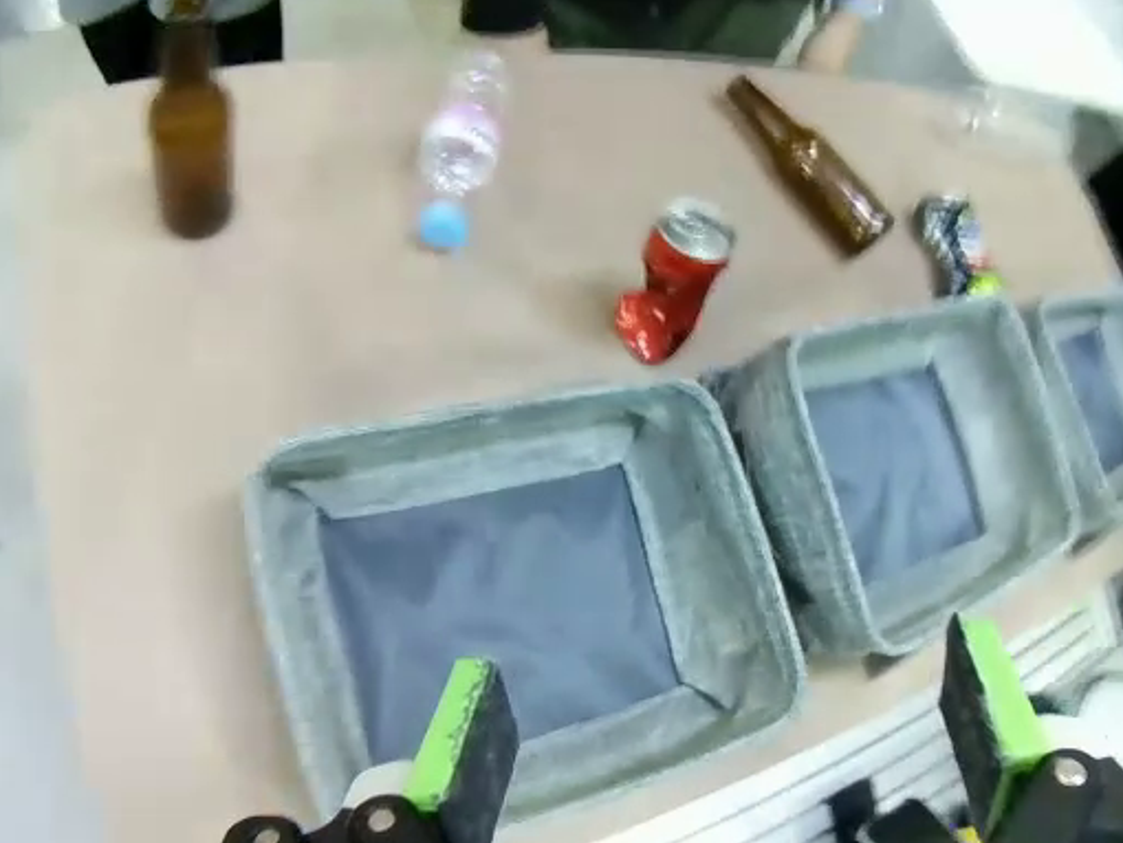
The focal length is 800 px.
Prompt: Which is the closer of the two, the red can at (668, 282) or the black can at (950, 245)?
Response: Going with the red can.

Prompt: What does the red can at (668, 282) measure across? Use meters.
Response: It's about 0.044 m across.

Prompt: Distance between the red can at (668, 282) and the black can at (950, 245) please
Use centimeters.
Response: I get 38.2 cm.

